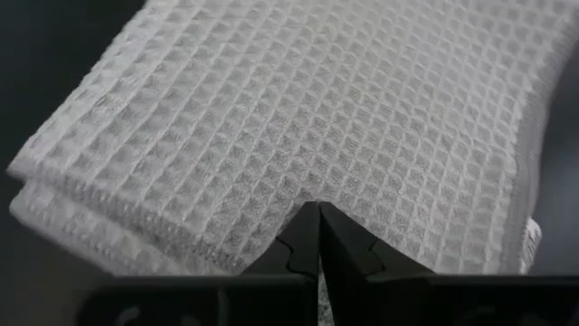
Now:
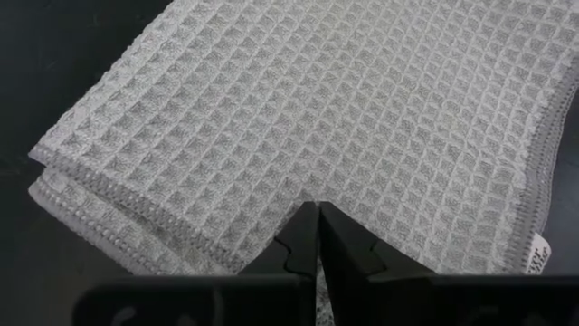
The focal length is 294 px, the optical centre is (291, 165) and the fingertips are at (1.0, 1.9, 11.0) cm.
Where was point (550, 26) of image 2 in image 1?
[534, 14]
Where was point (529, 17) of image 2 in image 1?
[514, 6]
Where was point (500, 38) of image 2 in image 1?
[486, 27]
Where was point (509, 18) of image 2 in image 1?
[491, 9]
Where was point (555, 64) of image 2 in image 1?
[538, 50]
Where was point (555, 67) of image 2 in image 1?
[538, 53]
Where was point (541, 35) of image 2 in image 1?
[525, 23]
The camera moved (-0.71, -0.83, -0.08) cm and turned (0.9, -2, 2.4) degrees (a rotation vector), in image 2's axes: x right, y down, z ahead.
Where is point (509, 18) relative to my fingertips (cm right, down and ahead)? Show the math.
Match in image 1: (491, 9)
Lens distortion: small
Corrected for the turn = (491, 9) rotated by (-0.9, 2, -2.4) degrees = (498, 3)
Parallax in y = 3 - 18 = -15 px
Pixels from centre = 3 - 165 = -162 px
Depth = (focal length · move down - pixels from centre · move ahead) / parallax = (294 · (-0.83) - (-162) · (-0.08)) / (-15) = (-244.02 - 12.96) / (-15) = -256.98 / (-15) = 17.1 cm
Right of the camera ≈ 12.9 cm
Down from the camera ≈ -8.7 cm
Offset = (right, down, depth) - fingertips = (12.9, -8.7, 17.1) - (1.0, 1.9, 11.0) = (11.9, -10.6, 6.1) cm
Between the fingers? no
